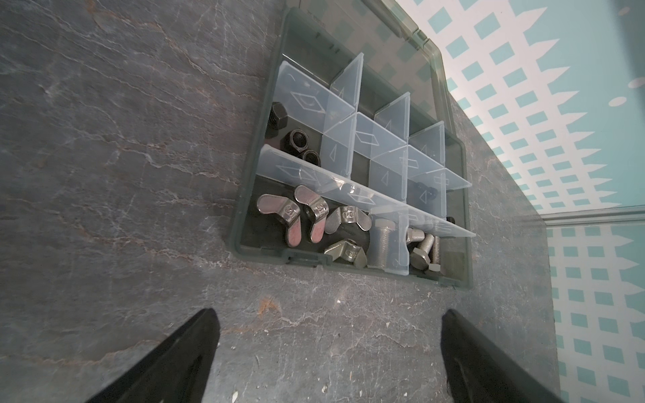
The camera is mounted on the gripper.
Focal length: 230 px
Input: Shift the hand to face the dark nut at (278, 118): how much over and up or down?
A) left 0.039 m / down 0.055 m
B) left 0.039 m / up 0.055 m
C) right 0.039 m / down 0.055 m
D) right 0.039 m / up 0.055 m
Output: B) left 0.039 m / up 0.055 m
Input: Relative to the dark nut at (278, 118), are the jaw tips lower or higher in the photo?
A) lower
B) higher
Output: A) lower
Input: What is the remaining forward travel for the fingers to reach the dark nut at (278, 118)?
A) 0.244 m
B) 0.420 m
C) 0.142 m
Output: C) 0.142 m
